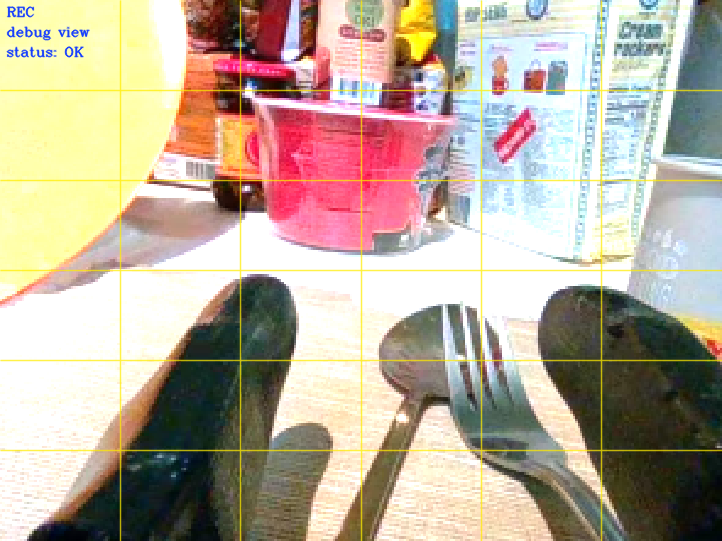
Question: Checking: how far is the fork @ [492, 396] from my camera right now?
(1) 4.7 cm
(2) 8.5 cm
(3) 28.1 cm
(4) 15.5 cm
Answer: (4) 15.5 cm

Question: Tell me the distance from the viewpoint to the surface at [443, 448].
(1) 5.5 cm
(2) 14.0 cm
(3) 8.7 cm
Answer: (2) 14.0 cm

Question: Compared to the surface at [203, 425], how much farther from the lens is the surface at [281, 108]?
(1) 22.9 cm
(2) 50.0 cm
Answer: (1) 22.9 cm

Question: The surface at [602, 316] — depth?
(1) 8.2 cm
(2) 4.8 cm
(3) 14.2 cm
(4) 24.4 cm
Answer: (1) 8.2 cm

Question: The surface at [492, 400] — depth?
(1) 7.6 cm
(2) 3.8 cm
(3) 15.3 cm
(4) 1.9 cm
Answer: (3) 15.3 cm

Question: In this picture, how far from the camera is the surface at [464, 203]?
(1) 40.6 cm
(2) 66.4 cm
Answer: (1) 40.6 cm

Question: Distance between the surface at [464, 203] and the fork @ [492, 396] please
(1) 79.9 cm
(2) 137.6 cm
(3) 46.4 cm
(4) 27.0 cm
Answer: (4) 27.0 cm

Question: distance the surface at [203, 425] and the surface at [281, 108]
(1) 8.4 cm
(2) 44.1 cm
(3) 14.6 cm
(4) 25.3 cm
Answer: (4) 25.3 cm

